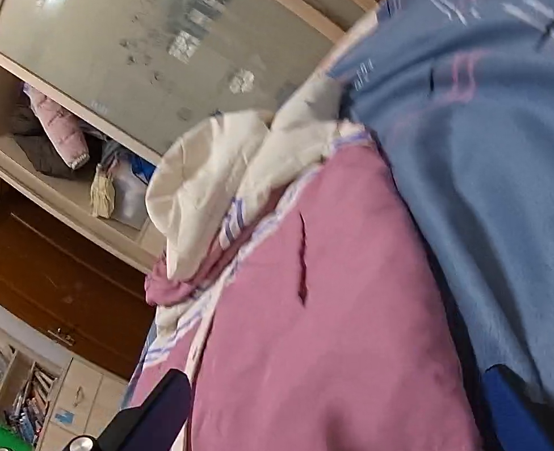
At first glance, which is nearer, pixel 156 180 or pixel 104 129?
pixel 156 180

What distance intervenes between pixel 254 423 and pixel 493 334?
12.3 cm

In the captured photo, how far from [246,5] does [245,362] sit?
1.118 m

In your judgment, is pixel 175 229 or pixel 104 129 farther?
pixel 104 129

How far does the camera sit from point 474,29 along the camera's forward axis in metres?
0.204

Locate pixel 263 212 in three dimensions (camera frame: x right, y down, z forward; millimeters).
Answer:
(-16, -15, 408)

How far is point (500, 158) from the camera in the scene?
0.453ft

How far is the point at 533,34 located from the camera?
0.153m

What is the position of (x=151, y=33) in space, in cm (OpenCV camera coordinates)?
(-46.7, -68.2, 105.6)

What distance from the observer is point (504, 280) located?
0.102m

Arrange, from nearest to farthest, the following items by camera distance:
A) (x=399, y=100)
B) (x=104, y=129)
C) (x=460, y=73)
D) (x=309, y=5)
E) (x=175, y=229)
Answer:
(x=460, y=73), (x=399, y=100), (x=175, y=229), (x=309, y=5), (x=104, y=129)

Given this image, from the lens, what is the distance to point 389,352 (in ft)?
0.354

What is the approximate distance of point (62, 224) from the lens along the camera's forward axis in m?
2.416

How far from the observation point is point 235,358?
0.230 m

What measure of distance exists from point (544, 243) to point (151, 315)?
2.572 m

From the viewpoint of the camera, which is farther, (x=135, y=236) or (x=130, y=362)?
(x=130, y=362)

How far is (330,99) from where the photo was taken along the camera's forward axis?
0.455 m

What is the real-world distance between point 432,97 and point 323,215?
0.126 meters

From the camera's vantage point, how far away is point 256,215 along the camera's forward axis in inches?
16.11

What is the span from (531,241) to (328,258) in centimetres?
10.3

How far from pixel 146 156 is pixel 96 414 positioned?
128.5 cm

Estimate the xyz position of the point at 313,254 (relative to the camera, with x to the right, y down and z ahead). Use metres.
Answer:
(0.021, 0.017, 0.205)

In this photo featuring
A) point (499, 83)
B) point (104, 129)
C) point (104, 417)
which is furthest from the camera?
point (104, 417)
